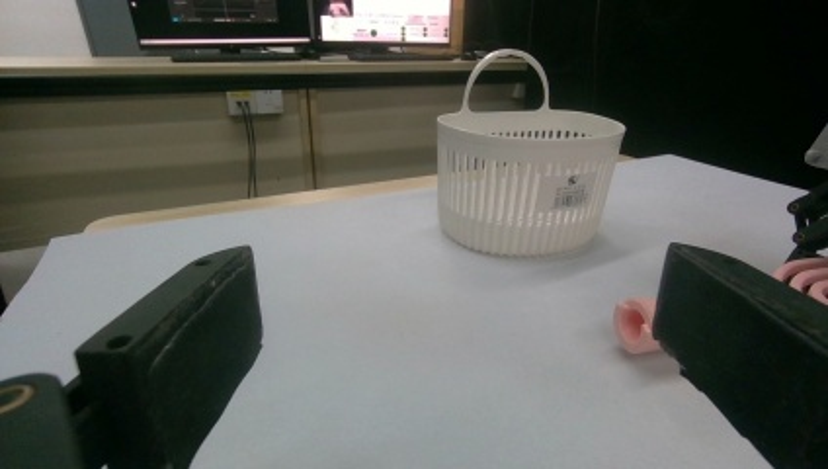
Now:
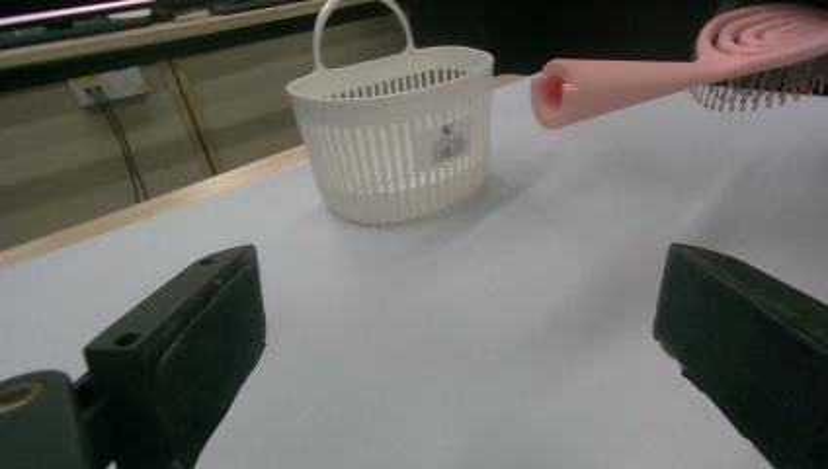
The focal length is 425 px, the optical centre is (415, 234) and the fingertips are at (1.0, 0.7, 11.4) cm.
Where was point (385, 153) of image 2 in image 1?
[512, 189]
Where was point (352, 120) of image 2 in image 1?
[490, 153]
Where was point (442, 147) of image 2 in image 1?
[564, 195]
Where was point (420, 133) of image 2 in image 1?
[549, 178]
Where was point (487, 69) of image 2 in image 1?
[618, 135]
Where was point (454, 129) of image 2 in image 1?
[578, 181]
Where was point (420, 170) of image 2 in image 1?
[540, 212]
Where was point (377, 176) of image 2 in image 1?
[499, 208]
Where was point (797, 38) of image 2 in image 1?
out of view
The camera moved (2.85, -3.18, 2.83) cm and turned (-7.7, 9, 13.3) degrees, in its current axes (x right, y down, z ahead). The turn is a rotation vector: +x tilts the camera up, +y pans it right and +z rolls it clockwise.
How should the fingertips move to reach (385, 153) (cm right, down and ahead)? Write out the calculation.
Match in image 1: (512, 189)
Lens distortion: small
Corrected for the turn = (512, 189) rotated by (7.7, -9, -13.3) degrees = (426, 118)
Shift in x = 426 - 385 = 41 px
Pixels from centre = 426 - 415 = 11 px
Depth = (focal length × move right - pixels from centre × move ahead) / shift = (425 × 2.85 - 11 × 2.83) / 41 = (1211.25 - 31.13) / 41 = 1180.12 / 41 = 28.8 cm
Right of the camera = (x - centre x) × depth / focal length = (385 - 415) × 28.8 / 425 = -2.0 cm
Down from the camera = (y - centre y) × depth / focal length = (153 - 234) × 28.8 / 425 = -5.5 cm
Offset = (right, down, depth) - fingertips = (-2.0, -5.5, 28.8) - (1.0, 0.7, 11.4) = (-3.0, -6.2, 17.4) cm
Between the fingers? no
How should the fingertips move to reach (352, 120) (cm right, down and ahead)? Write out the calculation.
Match in image 1: (490, 153)
Lens distortion: small
Corrected for the turn = (490, 153) rotated by (7.7, -9, -13.3) degrees = (397, 86)
Shift in x = 397 - 352 = 45 px
Pixels from centre = 397 - 415 = -18 px
Depth = (focal length × move right - pixels from centre × move ahead) / shift = (425 × 2.85 - (-18) × 2.83) / 45 = (1211.25 - (-50.94)) / 45 = 1262.19 / 45 = 28.0 cm
Right of the camera = (x - centre x) × depth / focal length = (352 - 415) × 28.0 / 425 = -4.2 cm
Down from the camera = (y - centre y) × depth / focal length = (120 - 234) × 28.0 / 425 = -7.5 cm
Offset = (right, down, depth) - fingertips = (-4.2, -7.5, 28.0) - (1.0, 0.7, 11.4) = (-5.2, -8.2, 16.6) cm
Between the fingers? no
